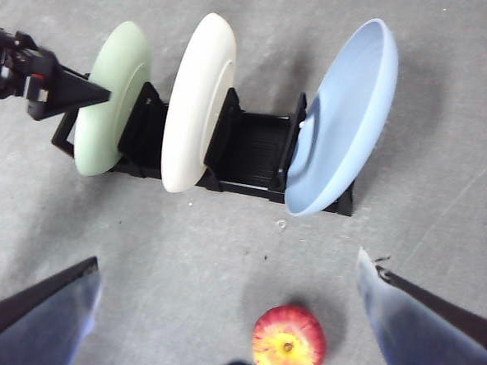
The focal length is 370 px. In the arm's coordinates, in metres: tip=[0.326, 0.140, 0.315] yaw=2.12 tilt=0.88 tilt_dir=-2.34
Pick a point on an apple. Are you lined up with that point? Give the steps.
Apple: at (287, 336)
Going straight down, the gripper lands at: (304, 339)
Gap right in the image ≈ -0.015 m
Gap up in the image ≈ 0.003 m
Image right, in the arm's axes = (cos(yaw), sin(yaw)) = (cos(2.12), sin(2.12)) = (-0.522, 0.853)
Image up, in the arm's axes = (-sin(yaw), cos(yaw)) = (-0.853, -0.522)
Move = gap right × image right + gap up × image up = -0.015 × (-0.522, 0.853) + 0.003 × (-0.853, -0.522) = (0.005, -0.014) m
New position = tip + move = (0.326, 0.140) + (0.005, -0.014) = (0.331, 0.126) m
Distance to move = √(0.005² + (-0.014)²) = 0.015 m
Lined up (within 0.02 m)? 0.015 < 0.02, so yes
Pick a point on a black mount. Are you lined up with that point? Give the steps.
Black mount: at (251, 150)
Going straight down, the gripper lands at: (304, 339)
Gap right in the image ≈ -0.054 m
Gap up in the image ≈ 0.241 m
Image right, in the arm's axes = (cos(yaw), sin(yaw)) = (cos(2.12), sin(2.12)) = (-0.522, 0.853)
Image up, in the arm's axes = (-sin(yaw), cos(yaw)) = (-0.853, -0.522)
Move = gap right × image right + gap up × image up = -0.054 × (-0.522, 0.853) + 0.241 × (-0.853, -0.522) = (-0.177, -0.172) m
New position = tip + move = (0.326, 0.140) + (-0.177, -0.172) = (0.149, -0.032) m
Distance to move = √((-0.177)² + (-0.172)²) = 0.247 m
Lined up (within 0.02 m)? 0.247 ≥ 0.02, so no
